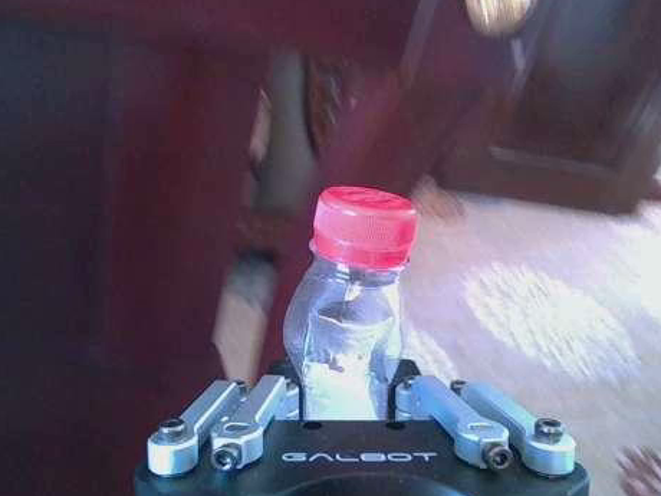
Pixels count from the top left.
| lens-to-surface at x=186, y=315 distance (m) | 0.86 |
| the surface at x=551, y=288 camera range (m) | 1.53 |
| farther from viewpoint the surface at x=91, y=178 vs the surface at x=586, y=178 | surface at x=586, y=178 |
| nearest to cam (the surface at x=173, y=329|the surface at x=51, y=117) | surface at x=51, y=117 |
